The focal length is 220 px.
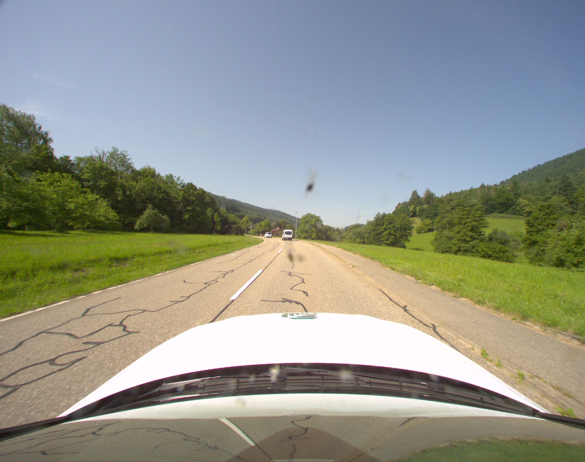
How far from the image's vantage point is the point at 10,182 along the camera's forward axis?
19.1 m

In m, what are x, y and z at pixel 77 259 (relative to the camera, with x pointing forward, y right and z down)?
(7.71, -7.71, 1.02)

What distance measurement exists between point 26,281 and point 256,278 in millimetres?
5862

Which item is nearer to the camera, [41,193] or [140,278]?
[140,278]

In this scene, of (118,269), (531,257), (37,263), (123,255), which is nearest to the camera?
(37,263)

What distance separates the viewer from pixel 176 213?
59.9 meters

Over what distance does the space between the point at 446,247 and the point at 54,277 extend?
9595 cm

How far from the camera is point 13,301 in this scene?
4692mm

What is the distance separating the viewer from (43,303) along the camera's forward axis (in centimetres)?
473

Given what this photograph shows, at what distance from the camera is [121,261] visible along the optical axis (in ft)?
30.1

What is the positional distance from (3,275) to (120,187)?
5836 cm

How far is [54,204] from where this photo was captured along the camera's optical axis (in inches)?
1067

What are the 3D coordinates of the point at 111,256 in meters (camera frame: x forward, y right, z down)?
(8.91, -7.53, 1.08)

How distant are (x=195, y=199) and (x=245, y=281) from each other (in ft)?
209

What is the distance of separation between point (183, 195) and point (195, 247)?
2007 inches

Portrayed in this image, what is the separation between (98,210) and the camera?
3581cm

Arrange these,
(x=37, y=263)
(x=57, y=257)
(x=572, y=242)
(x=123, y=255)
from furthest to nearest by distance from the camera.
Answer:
(x=572, y=242) → (x=123, y=255) → (x=57, y=257) → (x=37, y=263)

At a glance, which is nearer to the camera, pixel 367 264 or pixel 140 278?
pixel 140 278

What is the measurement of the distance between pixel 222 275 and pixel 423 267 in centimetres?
757

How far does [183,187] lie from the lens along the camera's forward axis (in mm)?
61904

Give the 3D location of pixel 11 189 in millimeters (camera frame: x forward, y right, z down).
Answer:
(18891, -24641, -3446)

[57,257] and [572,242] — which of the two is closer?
[57,257]

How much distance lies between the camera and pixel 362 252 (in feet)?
44.6
